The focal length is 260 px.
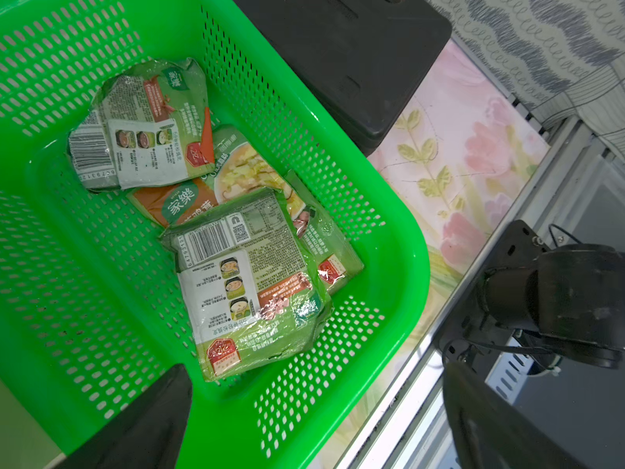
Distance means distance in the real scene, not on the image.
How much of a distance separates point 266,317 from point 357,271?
10.2 centimetres

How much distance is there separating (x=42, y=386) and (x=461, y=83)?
0.520 metres

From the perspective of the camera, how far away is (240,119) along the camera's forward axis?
29.6 centimetres

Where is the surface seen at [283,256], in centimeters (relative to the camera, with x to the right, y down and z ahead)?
(-2.8, 2.0, 25.1)

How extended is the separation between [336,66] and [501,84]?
0.321 metres

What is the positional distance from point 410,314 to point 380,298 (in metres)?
0.034

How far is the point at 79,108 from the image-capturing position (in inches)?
10.31

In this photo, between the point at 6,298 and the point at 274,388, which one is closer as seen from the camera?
the point at 6,298

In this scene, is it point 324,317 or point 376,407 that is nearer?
point 324,317

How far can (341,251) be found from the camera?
281 mm

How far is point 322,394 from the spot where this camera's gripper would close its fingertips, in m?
0.116

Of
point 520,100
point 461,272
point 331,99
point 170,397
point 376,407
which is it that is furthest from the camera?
point 520,100

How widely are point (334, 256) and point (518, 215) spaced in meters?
0.272

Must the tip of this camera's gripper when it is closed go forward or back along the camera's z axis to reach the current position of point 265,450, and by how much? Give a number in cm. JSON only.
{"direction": "forward", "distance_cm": 9.5}

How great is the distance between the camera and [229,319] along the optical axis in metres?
0.235

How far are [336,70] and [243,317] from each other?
0.242 metres

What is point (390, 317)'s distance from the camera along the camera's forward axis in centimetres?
20.8

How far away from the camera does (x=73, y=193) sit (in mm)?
260

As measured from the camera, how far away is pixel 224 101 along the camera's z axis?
0.294 m

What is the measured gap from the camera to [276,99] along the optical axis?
234 millimetres

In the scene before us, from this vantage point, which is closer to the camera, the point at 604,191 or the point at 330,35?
the point at 330,35

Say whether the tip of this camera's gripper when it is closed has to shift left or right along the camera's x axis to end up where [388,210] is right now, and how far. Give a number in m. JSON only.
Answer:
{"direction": "right", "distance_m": 0.061}

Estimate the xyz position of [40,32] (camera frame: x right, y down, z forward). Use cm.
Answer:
(-21.5, -15.0, 20.7)

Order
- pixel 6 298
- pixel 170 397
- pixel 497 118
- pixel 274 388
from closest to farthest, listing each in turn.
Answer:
pixel 170 397
pixel 6 298
pixel 274 388
pixel 497 118

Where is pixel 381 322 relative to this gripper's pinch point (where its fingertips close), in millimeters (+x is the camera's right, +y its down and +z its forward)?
(54, 18, 116)

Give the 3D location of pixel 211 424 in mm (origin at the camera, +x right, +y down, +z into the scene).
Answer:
(-88, 156, 235)

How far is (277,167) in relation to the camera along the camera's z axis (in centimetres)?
29.9
